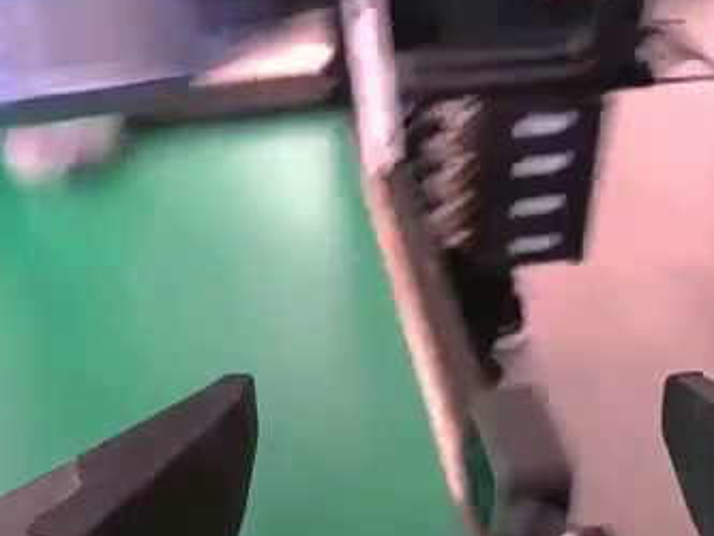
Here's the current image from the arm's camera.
Operator: Give me the range from the camera to pixel (691, 99).
(A) 5.14m
(B) 2.46m
Robot: B
Operator: What's the z-distance of pixel (281, 406) from the camera?
(A) 0.63m
(B) 0.32m
(C) 1.25m
Robot: B
Operator: i need the depth for pixel (108, 279)
(A) 0.42m
(B) 0.73m
(C) 0.24m
Robot: A
Operator: Let me know the depth of pixel (702, 166).
(A) 1.00m
(B) 4.17m
(C) 0.49m
(D) 2.04m
Robot: D
Operator: camera to pixel (474, 429) distance pls
(A) 0.24m
(B) 0.44m
(C) 0.81m
(D) 0.13m
Robot: A
Operator: Which is nearer to us in this shot, pixel (704, 262) or pixel (442, 363)?
(A) pixel (442, 363)
(B) pixel (704, 262)
Robot: A
